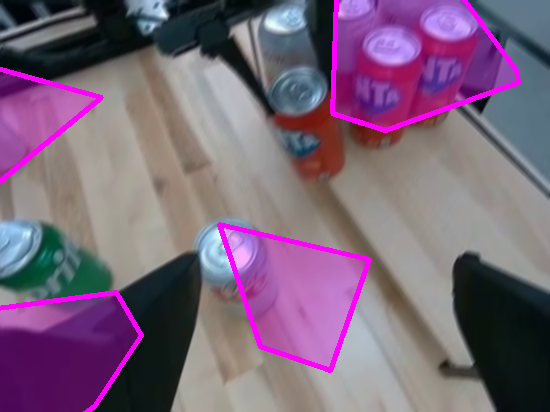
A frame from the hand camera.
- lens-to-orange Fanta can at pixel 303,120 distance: 34 cm.
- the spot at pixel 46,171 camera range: 53 cm.
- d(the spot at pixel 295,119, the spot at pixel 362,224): 13 cm.
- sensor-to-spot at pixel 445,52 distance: 36 cm.
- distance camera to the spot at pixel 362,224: 39 cm.
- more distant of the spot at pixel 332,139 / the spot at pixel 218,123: The spot at pixel 218,123.
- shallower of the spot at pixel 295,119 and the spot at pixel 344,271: The spot at pixel 295,119.
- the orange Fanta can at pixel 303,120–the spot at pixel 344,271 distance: 18 cm.
